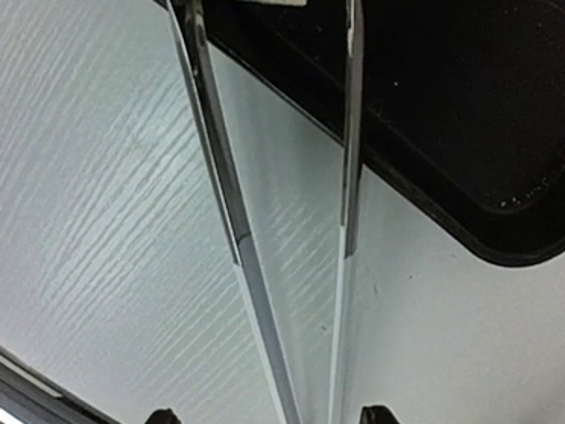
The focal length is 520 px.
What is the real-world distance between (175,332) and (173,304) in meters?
0.01

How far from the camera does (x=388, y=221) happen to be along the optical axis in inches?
8.35

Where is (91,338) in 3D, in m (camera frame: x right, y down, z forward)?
(-0.088, 0.060, 0.229)

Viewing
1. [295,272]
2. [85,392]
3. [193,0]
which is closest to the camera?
[193,0]

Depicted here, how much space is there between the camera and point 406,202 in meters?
0.21

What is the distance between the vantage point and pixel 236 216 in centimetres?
20.8

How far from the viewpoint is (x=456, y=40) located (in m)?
0.18

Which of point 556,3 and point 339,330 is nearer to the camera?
point 556,3

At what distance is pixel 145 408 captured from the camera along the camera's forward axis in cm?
24.6

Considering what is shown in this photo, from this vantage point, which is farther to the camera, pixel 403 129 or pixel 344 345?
pixel 344 345

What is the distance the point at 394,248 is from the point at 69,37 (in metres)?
0.16

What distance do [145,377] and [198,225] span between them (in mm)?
86

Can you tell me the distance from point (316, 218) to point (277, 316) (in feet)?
0.16

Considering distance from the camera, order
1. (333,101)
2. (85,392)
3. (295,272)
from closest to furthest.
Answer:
1. (333,101)
2. (295,272)
3. (85,392)

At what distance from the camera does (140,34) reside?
0.590 feet

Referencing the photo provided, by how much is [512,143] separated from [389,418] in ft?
0.49

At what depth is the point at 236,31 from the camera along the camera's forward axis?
168 mm

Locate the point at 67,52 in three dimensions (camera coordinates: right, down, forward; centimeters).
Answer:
(-8.2, -6.0, 18.1)

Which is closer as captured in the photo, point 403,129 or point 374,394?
point 403,129

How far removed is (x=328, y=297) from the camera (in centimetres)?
22.5

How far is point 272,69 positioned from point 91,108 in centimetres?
7.4

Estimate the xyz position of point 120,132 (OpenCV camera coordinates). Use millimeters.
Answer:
(-62, -30, 193)

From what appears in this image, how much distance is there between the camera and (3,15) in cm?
17.3
